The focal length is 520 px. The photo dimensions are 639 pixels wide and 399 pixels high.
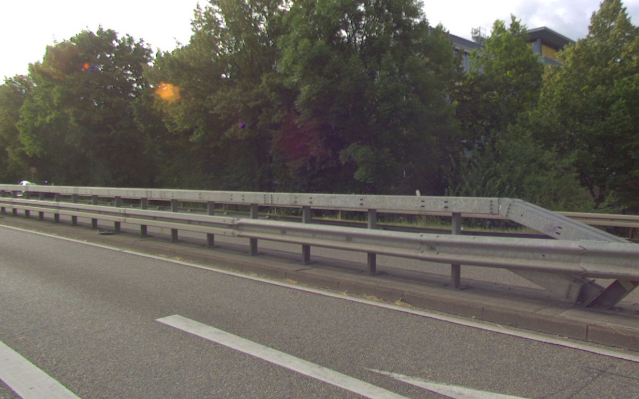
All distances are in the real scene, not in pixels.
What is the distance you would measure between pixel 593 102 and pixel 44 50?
133 feet

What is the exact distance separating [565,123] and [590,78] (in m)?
2.55

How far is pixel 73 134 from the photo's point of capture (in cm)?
4219

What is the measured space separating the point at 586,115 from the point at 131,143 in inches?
1215

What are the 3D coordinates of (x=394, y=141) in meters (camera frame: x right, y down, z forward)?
(3.26, -2.45, 22.24)

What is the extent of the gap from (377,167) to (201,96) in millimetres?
10931

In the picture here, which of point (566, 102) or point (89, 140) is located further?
point (89, 140)

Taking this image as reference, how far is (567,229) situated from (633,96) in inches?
806

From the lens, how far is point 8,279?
7.83m

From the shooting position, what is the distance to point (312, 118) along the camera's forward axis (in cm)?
2208

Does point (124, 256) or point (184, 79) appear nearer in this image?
point (124, 256)

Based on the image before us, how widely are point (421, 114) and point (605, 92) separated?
8.59 m

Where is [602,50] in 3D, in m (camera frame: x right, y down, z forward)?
(13.72, -6.99, 23.74)

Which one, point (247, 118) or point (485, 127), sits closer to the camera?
point (247, 118)

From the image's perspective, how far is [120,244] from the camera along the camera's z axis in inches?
430

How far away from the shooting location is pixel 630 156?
23.6m

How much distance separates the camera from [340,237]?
23.0 feet

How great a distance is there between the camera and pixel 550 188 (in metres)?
17.2

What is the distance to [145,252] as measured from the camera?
999 cm

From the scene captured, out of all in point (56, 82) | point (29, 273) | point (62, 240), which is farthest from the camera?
point (56, 82)

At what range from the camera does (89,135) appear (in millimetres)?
38929

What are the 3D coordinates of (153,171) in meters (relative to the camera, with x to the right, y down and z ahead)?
(-13.43, -2.24, 43.16)

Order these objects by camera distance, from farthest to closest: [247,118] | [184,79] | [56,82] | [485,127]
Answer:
[56,82], [485,127], [184,79], [247,118]
